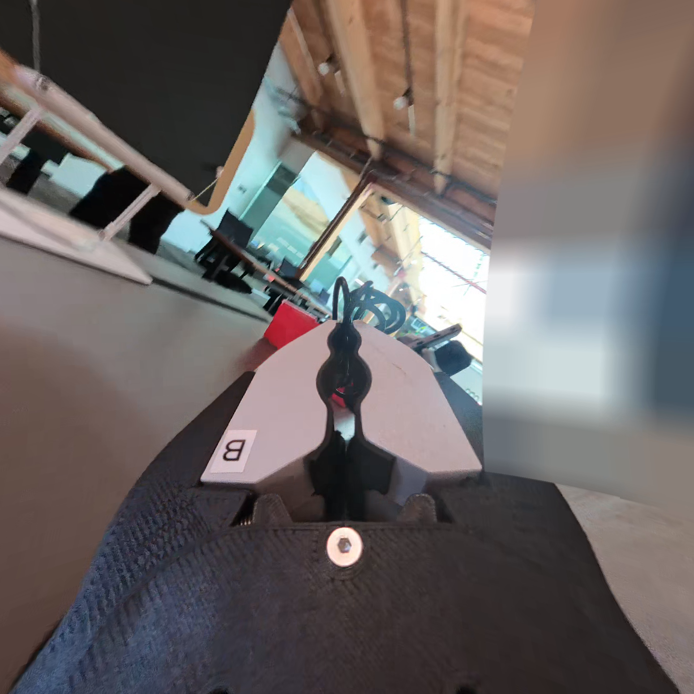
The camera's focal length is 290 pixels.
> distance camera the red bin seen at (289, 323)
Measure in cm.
Approx. 68.0 cm.
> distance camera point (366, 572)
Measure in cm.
Approx. 4.6 cm.
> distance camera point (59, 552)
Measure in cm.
Approx. 13.0 cm.
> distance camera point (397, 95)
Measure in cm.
Approx. 369.5 cm.
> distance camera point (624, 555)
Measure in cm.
Approx. 16.0 cm.
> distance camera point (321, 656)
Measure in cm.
Approx. 3.9 cm.
